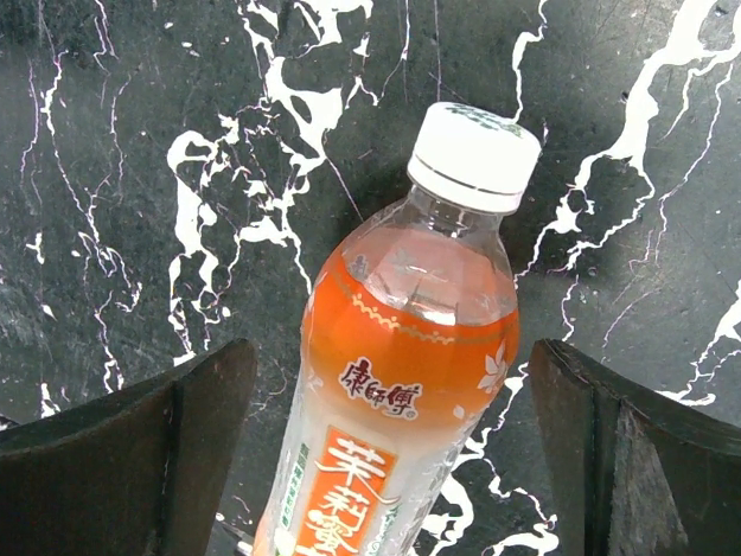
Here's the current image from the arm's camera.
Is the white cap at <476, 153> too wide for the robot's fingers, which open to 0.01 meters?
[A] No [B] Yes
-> B
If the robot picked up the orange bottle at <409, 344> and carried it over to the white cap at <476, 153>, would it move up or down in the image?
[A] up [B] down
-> A
